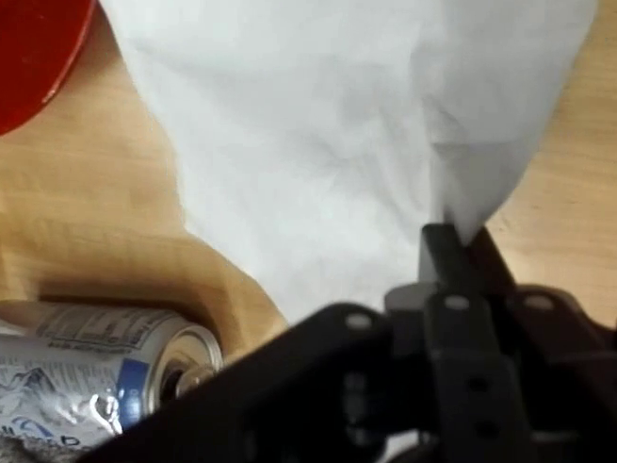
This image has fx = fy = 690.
In camera coordinates, the aluminium can at pixel 52,375 has a depth of 302 mm.
The distance from the spot at pixel 602,12 to the aluminium can at pixel 52,375 is 254 mm.
The distance between the camera and the white paper napkin at pixel 342,63 comes out to 168 mm.
